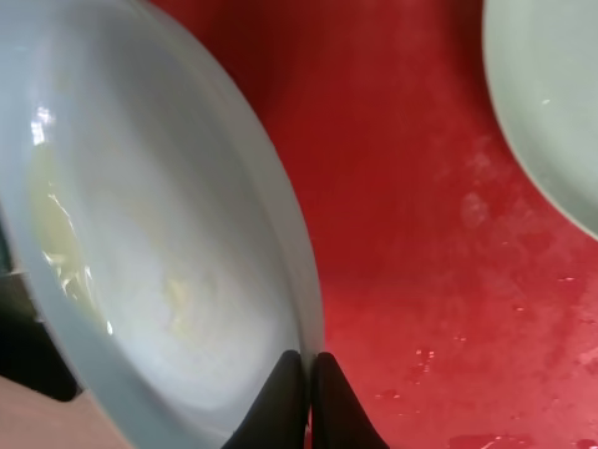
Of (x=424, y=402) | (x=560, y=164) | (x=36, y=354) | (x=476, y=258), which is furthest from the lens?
(x=36, y=354)

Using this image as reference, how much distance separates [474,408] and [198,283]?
0.503 ft

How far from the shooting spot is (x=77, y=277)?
140 mm

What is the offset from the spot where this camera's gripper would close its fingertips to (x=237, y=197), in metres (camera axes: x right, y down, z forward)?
(-0.018, -0.042, 0.014)

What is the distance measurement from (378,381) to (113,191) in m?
0.161

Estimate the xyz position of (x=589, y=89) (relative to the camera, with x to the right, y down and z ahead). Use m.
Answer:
(0.106, -0.049, 0.144)

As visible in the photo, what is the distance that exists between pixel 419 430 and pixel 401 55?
0.606 feet

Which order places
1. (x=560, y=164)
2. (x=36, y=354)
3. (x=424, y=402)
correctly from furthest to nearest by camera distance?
1. (x=36, y=354)
2. (x=424, y=402)
3. (x=560, y=164)

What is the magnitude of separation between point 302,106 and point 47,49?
10.8 centimetres

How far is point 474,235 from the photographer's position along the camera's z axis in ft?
0.576

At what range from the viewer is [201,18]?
206 mm

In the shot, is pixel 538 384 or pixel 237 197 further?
pixel 538 384

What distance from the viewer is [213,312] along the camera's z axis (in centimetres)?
12.3

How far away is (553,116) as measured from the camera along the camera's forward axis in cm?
14.9

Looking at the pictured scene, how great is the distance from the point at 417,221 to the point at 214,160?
0.359 ft

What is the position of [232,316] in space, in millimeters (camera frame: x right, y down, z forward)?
(-20, 27, 120)

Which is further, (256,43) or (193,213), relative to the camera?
(256,43)

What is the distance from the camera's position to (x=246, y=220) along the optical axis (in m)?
0.110

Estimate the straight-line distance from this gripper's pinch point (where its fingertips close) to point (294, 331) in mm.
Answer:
16

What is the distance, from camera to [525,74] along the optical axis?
14.7cm

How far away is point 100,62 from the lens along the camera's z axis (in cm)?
11.3

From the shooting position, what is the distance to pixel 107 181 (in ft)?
0.412

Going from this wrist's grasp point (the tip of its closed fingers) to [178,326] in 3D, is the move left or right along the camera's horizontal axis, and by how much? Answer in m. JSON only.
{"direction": "left", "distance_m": 0.040}

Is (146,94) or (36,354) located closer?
(146,94)

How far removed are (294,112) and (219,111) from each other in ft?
0.326

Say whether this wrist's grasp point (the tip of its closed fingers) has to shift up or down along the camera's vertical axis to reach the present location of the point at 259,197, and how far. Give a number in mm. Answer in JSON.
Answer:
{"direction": "up", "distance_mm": 41}

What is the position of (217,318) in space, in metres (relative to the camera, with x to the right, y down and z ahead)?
(-0.025, 0.028, 0.123)
